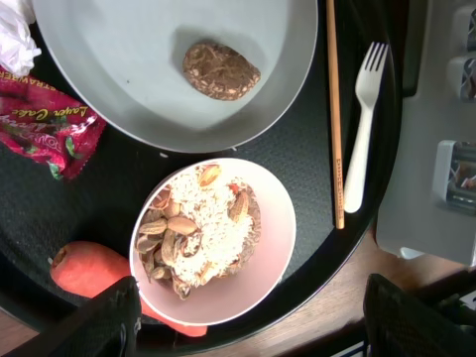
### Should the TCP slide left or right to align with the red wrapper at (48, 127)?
left

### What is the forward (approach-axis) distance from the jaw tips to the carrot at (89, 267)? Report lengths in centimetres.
8.2

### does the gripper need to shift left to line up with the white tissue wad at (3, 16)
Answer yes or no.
yes

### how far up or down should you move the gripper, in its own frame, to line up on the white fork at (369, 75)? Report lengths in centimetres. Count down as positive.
-2.6

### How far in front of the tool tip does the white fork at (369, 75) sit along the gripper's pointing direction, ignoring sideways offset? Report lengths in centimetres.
24.0

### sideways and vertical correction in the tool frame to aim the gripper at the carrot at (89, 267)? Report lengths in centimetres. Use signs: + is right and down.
-10.1, 6.4

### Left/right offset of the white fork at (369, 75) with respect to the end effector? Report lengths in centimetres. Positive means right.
10.7

